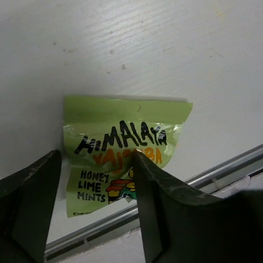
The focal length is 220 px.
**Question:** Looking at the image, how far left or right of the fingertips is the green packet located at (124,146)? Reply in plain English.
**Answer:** For the fingers to line up with the green packet located at (124,146), the hand should shift 0.019 m to the right.

